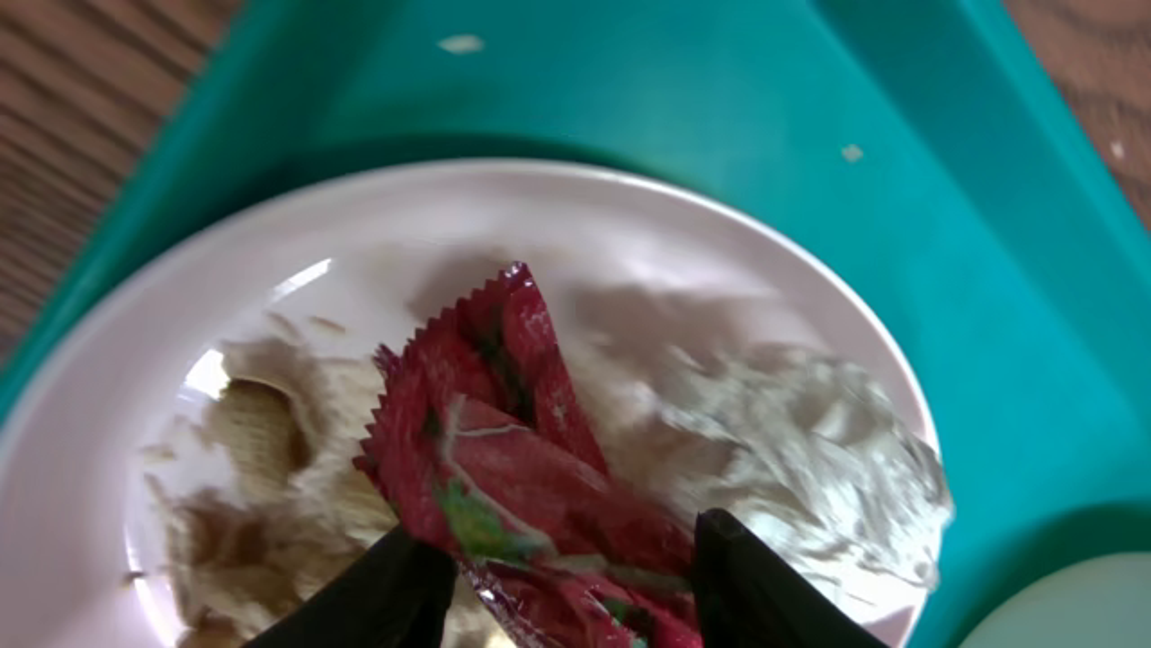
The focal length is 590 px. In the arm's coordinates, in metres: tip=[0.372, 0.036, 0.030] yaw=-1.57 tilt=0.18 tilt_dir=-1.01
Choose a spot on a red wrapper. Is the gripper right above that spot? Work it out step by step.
Red wrapper: at (481, 461)
Going straight down, the gripper lands at: (573, 532)
Error right in the picture ≈ -0.014 m
Error up in the picture ≈ 0.017 m
Picture right, in the arm's axes = (cos(yaw), sin(yaw)) = (cos(-1.57), sin(-1.57)) = (0.001, -1.000)
Picture up, in the arm's axes = (-sin(yaw), cos(yaw)) = (1.000, 0.001)
Move = error right × picture right + error up × picture up = -0.014 × (0.001, -1.000) + 0.017 × (1.000, 0.001) = (0.017, 0.014) m
Goal = tip + move = (0.372, 0.036) + (0.017, 0.014) = (0.389, 0.050) m
Distance to move = √(0.017² + 0.014²) = 0.022 m
Lined up (within 0.02 m)? 0.022 ≥ 0.02, so no
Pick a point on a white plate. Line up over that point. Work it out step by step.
White plate: at (362, 251)
Going straight down, the gripper lands at: (573, 532)
Error right in the picture ≈ -0.034 m
Error up in the picture ≈ 0.041 m
Picture right, in the arm's axes = (cos(yaw), sin(yaw)) = (cos(-1.57), sin(-1.57)) = (0.001, -1.000)
Picture up, in the arm's axes = (-sin(yaw), cos(yaw)) = (1.000, 0.001)
Move = error right × picture right + error up × picture up = -0.034 × (0.001, -1.000) + 0.041 × (1.000, 0.001) = (0.041, 0.034) m
Goal = tip + move = (0.372, 0.036) + (0.041, 0.034) = (0.413, 0.070) m
Distance to move = √(0.041² + 0.034²) = 0.053 m
Lined up to begin with (within 0.02 m)? 0.053 ≥ 0.02, so no
